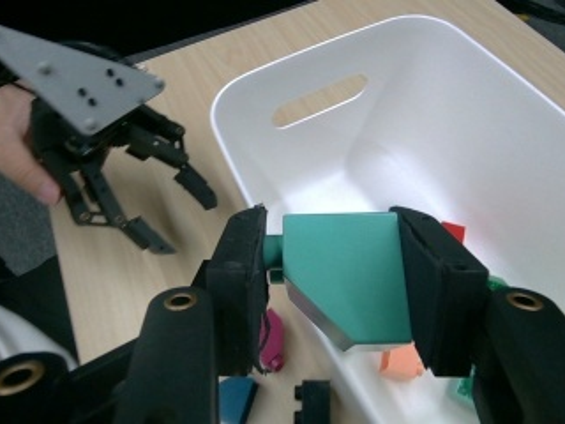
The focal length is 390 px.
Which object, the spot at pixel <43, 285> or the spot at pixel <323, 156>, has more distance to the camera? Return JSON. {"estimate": "spot at pixel <43, 285>"}
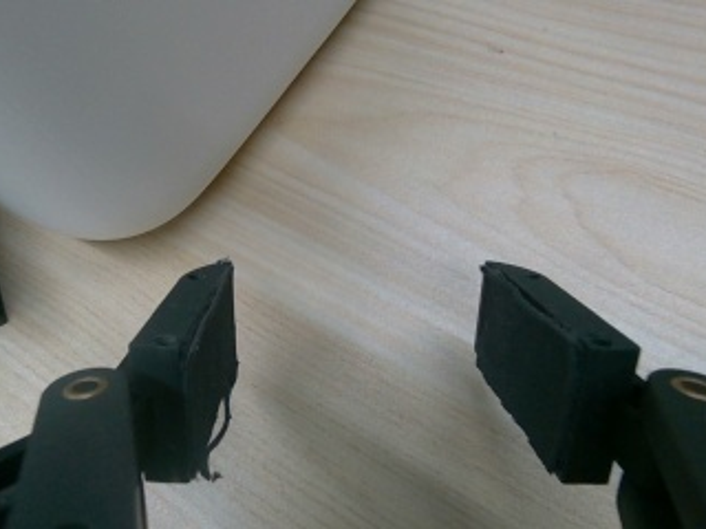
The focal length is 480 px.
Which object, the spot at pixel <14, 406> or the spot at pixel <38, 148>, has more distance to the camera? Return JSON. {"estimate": "spot at pixel <14, 406>"}
